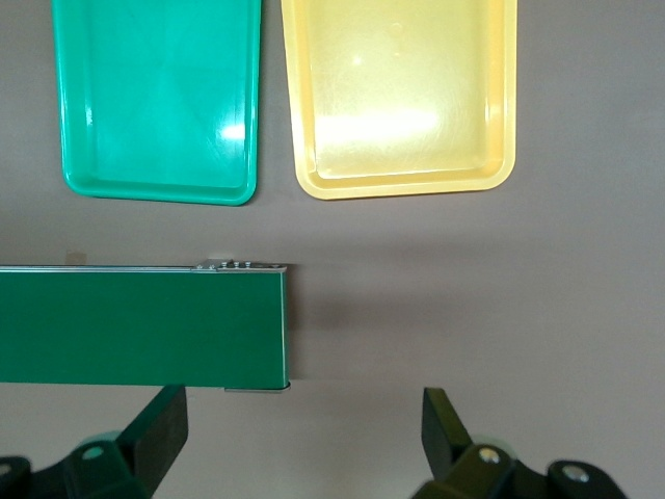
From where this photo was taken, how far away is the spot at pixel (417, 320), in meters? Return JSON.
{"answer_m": 0.547}

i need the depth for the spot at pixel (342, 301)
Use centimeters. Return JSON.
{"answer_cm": 54.9}

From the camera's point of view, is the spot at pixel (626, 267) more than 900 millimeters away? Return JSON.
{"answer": false}

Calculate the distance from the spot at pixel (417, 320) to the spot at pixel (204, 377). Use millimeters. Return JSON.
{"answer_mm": 287}

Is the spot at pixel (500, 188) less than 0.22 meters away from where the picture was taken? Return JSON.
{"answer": false}

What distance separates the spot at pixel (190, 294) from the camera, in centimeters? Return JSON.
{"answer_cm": 48.7}

